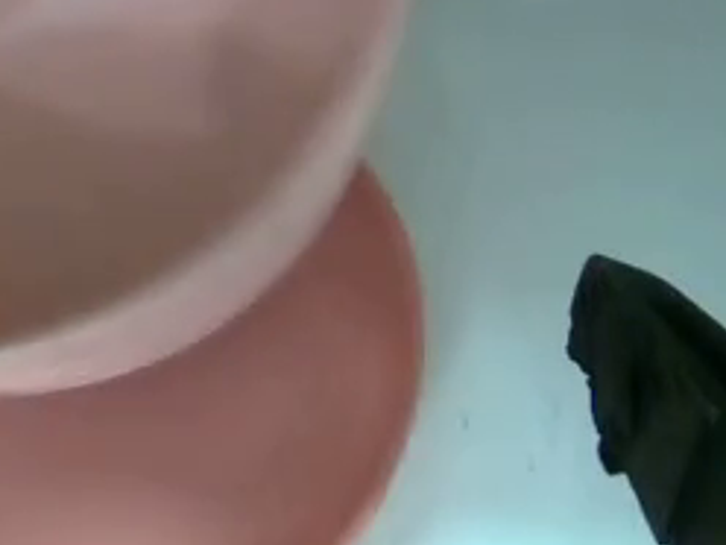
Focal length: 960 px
- If I'm looking through this camera, how far away is the red plate at (197, 528)?
- 16.6 centimeters
- The point at (235, 514) and the pink bowl at (36, 104): which of them is farther from the lens?
- The pink bowl at (36, 104)
- How much farther into the scene does the point at (402, 104) lie than the point at (80, 438)?
- 4.9 centimeters
- Depth of the point at (695, 197) from the viewer?
- 20.8 centimeters
